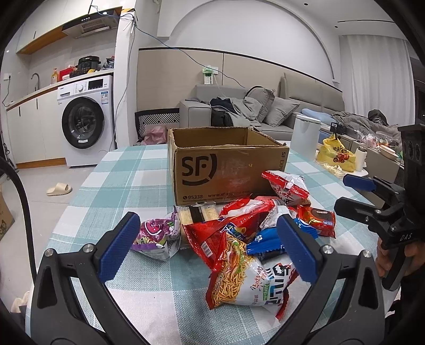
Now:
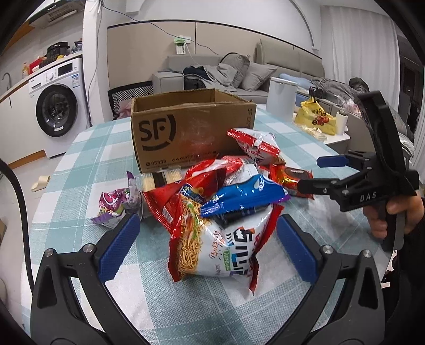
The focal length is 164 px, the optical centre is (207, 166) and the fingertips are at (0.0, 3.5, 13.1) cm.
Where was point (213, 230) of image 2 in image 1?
[257, 266]
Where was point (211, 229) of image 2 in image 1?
[254, 265]
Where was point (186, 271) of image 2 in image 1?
[224, 300]
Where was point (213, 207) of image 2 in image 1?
[257, 246]
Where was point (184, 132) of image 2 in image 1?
[223, 171]
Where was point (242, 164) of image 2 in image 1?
[275, 205]
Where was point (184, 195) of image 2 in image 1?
[229, 233]
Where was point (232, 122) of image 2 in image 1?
[267, 164]
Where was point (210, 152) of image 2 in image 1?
[244, 192]
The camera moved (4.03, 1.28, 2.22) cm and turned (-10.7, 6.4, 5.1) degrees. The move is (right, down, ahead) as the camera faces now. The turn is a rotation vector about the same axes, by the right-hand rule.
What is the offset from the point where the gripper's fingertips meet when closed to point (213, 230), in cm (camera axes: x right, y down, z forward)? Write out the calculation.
Match in image 1: (257, 266)
Lens distortion: too large to triangulate
Estimated depth ≈ 15.7 cm
Right of the camera ≈ 0.6 cm
Down from the camera ≈ 6.5 cm
From the fingertips = (right, down, depth) - fingertips = (0.6, 6.5, 15.7) - (0.0, 3.5, 13.1) = (0.6, 3.0, 2.6) cm
Would closing now pinch that exact spot? no
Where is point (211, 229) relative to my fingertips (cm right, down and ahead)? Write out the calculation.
Match in image 1: (254, 265)
Lens distortion: too large to triangulate
Estimated depth ≈ 15.8 cm
Right of the camera ≈ 0.4 cm
Down from the camera ≈ 6.4 cm
From the fingertips = (right, down, depth) - fingertips = (0.4, 6.4, 15.8) - (0.0, 3.5, 13.1) = (0.4, 2.9, 2.7) cm
Would closing now pinch that exact spot? no
